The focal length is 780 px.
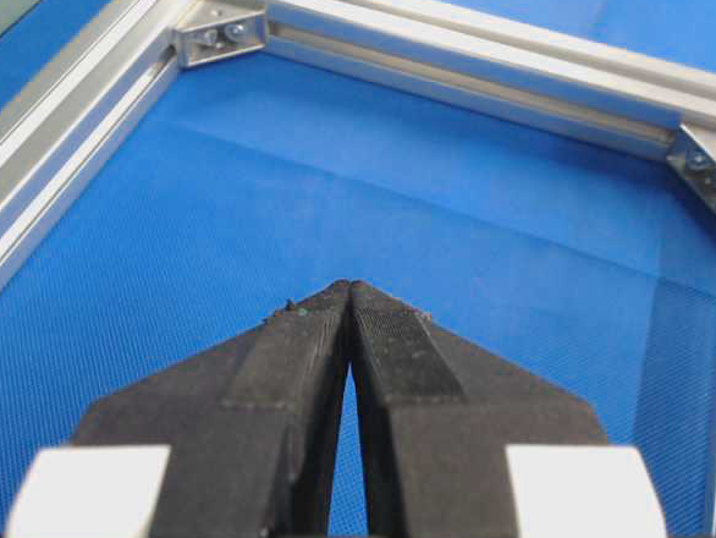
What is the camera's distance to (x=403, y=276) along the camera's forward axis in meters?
0.274

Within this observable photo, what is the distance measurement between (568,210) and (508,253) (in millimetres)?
35

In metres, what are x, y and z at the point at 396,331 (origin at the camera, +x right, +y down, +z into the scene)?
(0.005, 0.009, 0.111)

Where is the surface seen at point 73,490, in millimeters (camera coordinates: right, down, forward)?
(-24, 19, 64)

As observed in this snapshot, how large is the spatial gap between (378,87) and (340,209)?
7.6cm

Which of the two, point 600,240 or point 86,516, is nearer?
point 86,516

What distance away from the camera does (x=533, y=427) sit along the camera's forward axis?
0.238ft

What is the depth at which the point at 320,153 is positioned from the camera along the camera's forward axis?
1.020 feet

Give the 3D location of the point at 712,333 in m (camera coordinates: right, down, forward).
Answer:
(0.121, 0.022, 0.267)

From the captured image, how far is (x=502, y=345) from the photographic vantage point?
259 mm

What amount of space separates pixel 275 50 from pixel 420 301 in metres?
0.147

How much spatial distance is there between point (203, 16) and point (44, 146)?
0.102 meters

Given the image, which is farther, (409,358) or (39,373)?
(39,373)

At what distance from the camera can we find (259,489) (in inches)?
2.54

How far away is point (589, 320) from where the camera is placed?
0.878 feet

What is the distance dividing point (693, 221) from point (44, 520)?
0.286m

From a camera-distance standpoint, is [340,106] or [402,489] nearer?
[402,489]

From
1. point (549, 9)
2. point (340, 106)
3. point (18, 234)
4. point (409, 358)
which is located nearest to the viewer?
point (409, 358)

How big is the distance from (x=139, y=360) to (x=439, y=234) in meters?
0.116

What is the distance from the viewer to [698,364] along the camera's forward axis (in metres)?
0.259

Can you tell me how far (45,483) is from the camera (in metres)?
0.065

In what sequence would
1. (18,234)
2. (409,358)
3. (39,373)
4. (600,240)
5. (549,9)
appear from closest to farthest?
1. (409,358)
2. (39,373)
3. (18,234)
4. (600,240)
5. (549,9)

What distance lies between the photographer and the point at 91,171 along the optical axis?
0.292 m
